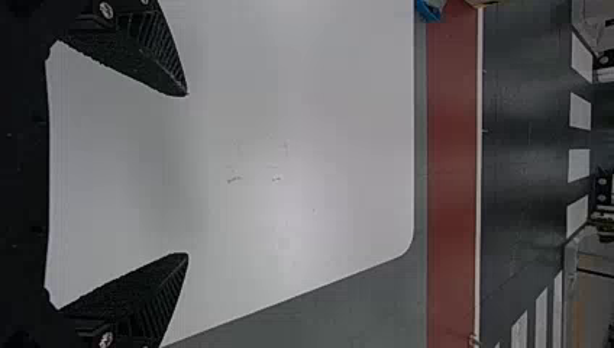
For the spot at column 579, row 26 versus the spot at column 223, row 157, closer to the camera is the spot at column 223, row 157.
Depth-wise, of the spot at column 467, row 271 and the spot at column 429, row 171, the nearer is the spot at column 429, row 171.
From the lens, the spot at column 213, row 110 is about 29 centimeters away.
The depth at the spot at column 209, row 67 is 28 centimeters.
Straight-line distance, the spot at column 223, row 157 to the spot at column 213, row 110: 4 centimeters.
The photo places the spot at column 575, row 112 at a depth of 532 centimeters.
